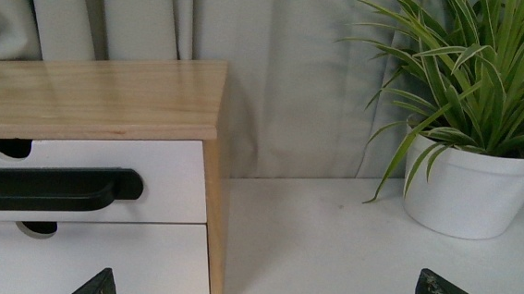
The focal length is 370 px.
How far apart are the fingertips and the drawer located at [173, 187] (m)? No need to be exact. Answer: approximately 0.22 meters
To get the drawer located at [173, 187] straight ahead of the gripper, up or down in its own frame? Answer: down
